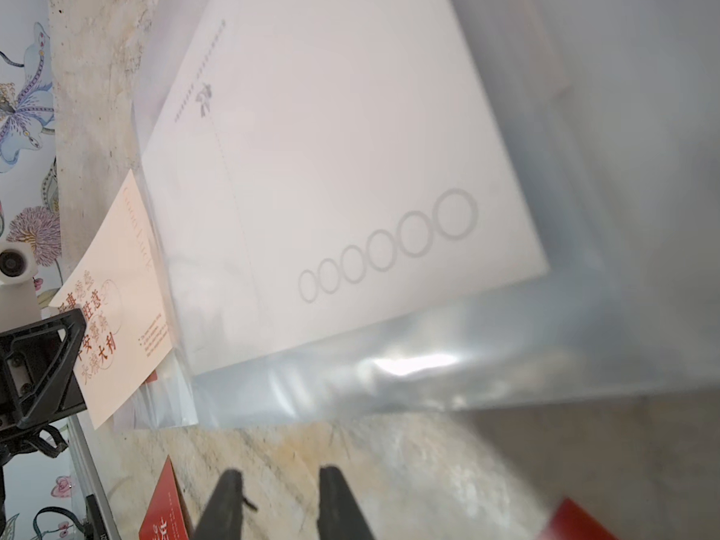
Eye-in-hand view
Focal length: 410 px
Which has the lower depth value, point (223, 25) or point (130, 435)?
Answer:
point (223, 25)
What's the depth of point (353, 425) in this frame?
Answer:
12.7 centimeters
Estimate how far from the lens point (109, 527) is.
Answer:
43.3 centimeters
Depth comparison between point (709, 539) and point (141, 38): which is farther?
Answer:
point (141, 38)
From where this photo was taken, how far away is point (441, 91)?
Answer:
8.5 centimeters
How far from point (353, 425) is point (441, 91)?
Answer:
9.0 centimeters
